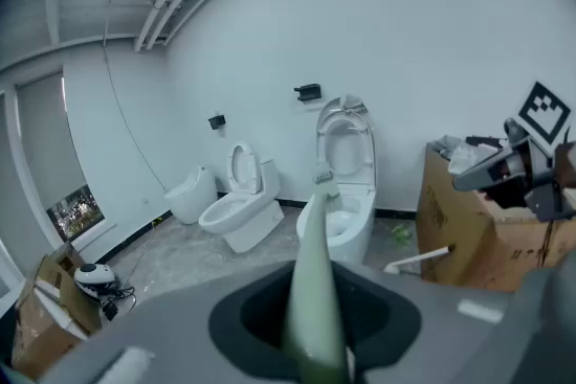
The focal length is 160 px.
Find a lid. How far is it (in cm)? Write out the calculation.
Pixel: (242, 160)
Opposite edges: (244, 141), (244, 192)
Size in the image = 192 - 141 = 51 px
Actual size ≈ 41.6 cm
Depth = focal length * actual size / size in the image = 160 * 41.6 / 51 = 130.5 cm
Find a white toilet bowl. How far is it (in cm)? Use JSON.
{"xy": [191, 198], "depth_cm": 157.9}
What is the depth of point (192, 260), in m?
1.148
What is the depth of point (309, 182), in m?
1.461
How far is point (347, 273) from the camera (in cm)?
8.7
